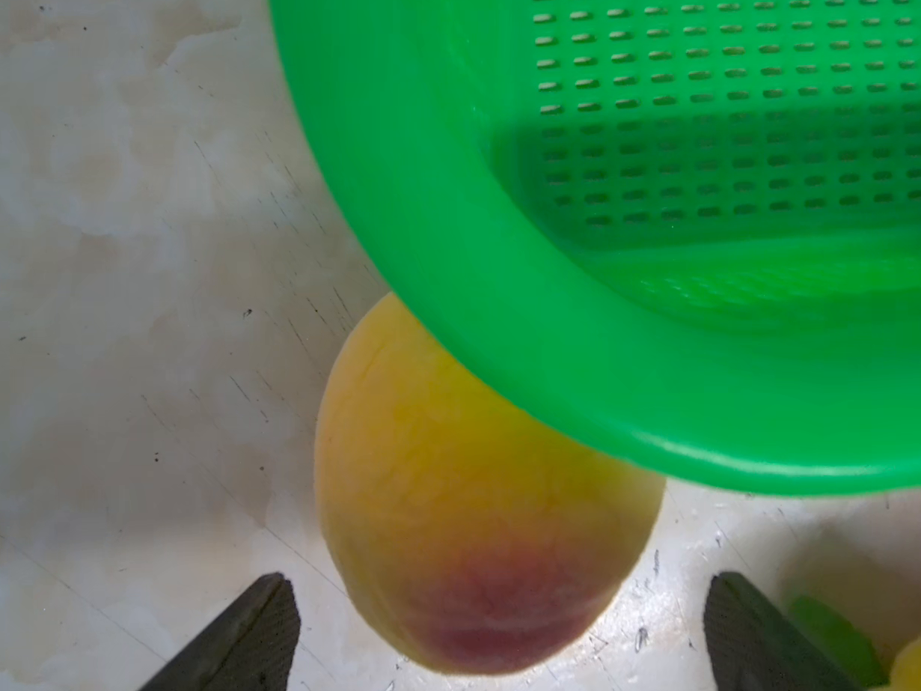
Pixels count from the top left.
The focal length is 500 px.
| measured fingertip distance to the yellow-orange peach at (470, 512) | 1.1 inches. |
